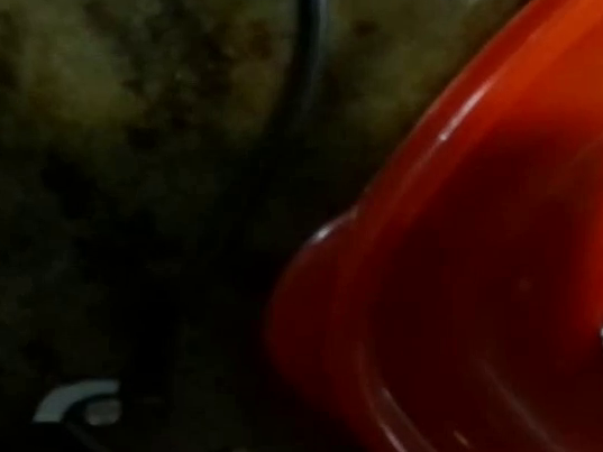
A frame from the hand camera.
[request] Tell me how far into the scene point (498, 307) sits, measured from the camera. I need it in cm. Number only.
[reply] 16.2
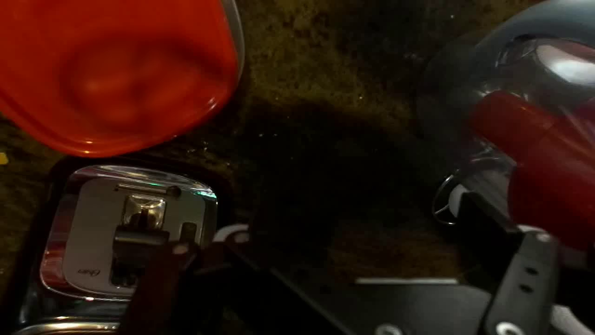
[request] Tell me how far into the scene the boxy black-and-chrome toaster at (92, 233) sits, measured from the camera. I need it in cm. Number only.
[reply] 26.6
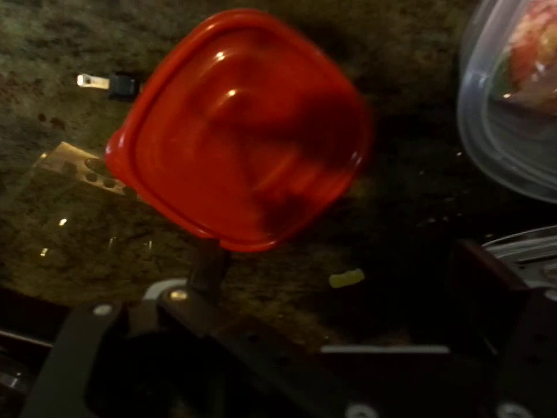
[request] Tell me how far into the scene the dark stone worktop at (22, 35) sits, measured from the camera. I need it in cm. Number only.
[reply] 26.3
